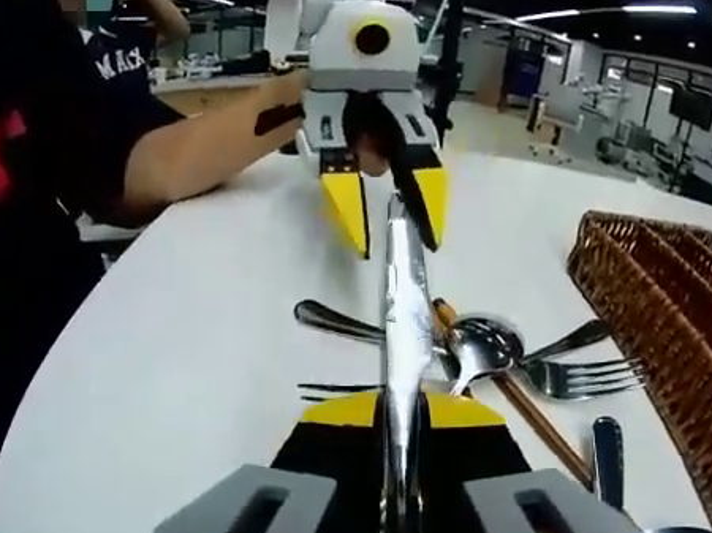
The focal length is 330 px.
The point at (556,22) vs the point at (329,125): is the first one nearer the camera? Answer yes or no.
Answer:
No
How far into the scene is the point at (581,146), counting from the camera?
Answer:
3547 mm
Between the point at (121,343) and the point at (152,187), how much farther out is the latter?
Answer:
143 mm
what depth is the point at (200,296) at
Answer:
202 mm
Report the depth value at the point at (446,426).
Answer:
83 mm
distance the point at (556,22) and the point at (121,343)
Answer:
6330 mm
